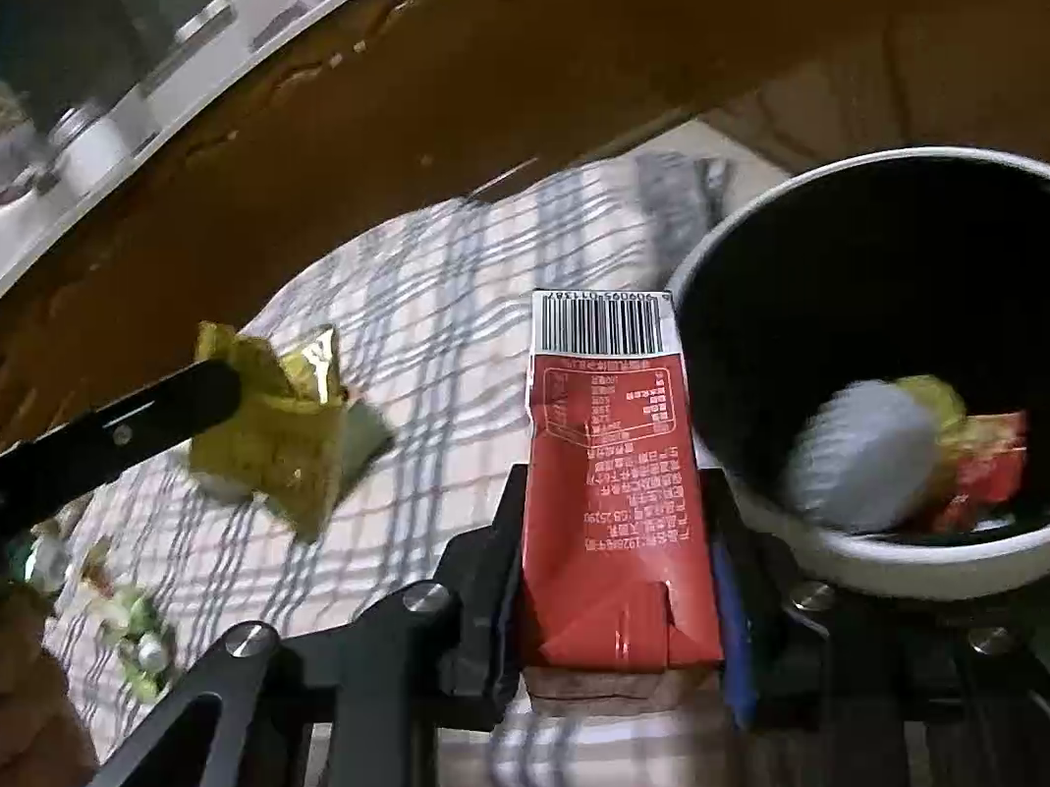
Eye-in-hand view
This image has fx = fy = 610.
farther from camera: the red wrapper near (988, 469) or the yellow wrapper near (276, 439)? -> The red wrapper is the more distant one.
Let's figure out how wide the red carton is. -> Around 0.030 metres across.
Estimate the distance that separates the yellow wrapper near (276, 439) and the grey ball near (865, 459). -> About 0.239 metres, straight-line.
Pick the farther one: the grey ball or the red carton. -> I think the grey ball.
